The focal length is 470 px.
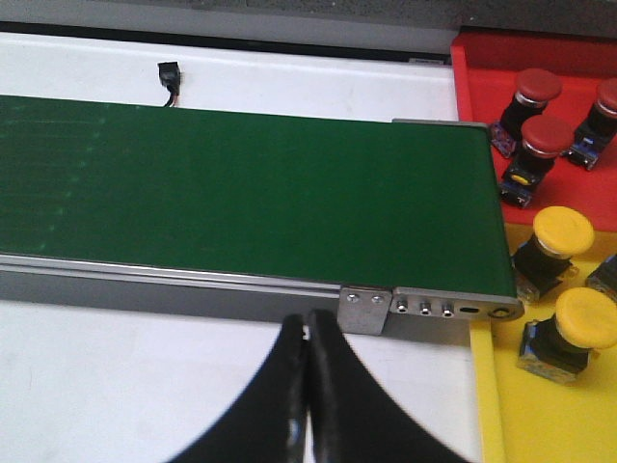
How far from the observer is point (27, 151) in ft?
1.19

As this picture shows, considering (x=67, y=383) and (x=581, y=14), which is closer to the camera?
(x=67, y=383)

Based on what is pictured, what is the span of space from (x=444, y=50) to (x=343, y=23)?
0.12 m

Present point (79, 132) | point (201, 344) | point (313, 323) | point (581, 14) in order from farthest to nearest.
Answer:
point (581, 14), point (79, 132), point (201, 344), point (313, 323)

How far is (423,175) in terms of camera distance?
352 mm

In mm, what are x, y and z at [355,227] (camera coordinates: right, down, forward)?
(34, 5, 325)

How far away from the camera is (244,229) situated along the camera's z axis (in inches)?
12.73

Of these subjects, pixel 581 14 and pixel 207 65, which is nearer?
pixel 581 14

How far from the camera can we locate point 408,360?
1.120ft

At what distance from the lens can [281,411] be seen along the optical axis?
0.238ft

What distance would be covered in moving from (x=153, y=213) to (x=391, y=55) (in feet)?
1.14

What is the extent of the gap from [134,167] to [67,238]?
70 mm

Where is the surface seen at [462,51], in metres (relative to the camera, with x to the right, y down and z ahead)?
(0.164, -0.176, 0.499)

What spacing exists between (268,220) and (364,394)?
25.4cm

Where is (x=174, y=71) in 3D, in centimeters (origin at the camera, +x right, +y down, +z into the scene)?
(-13.8, -15.7, 50.4)

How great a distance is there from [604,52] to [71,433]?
0.59m

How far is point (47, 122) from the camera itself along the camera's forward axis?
1.248 feet

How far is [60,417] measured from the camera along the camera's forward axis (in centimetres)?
31.9

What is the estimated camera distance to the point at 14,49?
0.55m

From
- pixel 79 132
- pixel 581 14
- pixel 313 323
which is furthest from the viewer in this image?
pixel 581 14

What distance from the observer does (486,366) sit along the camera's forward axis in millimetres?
311

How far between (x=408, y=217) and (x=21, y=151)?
292 millimetres

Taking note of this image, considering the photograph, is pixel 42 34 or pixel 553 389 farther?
pixel 42 34
